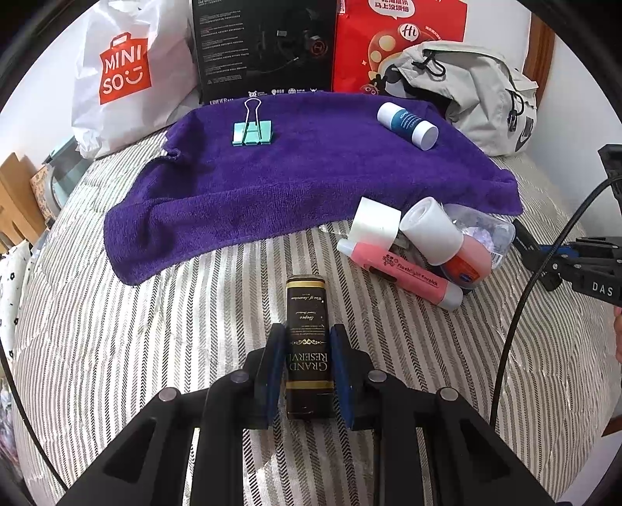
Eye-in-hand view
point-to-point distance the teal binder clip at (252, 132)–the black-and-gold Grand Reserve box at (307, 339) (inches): 8.6
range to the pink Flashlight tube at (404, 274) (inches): 5.3
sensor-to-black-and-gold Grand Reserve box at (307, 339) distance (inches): 4.6
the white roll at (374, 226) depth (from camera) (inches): 5.5
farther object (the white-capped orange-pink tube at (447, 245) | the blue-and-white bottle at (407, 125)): blue-and-white bottle
